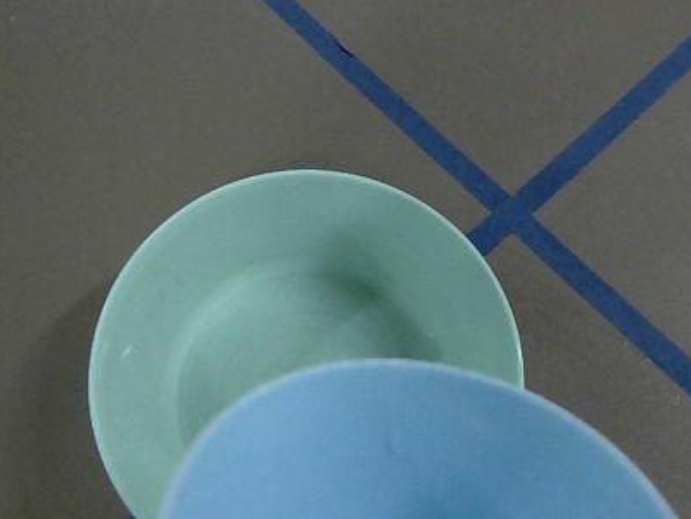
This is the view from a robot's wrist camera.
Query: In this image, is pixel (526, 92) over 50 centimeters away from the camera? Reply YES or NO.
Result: NO
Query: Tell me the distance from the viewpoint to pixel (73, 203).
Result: ~28.4 centimeters
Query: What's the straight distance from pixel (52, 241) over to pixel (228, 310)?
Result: ~7.1 centimeters
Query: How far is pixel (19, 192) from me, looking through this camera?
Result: ~28.6 centimeters
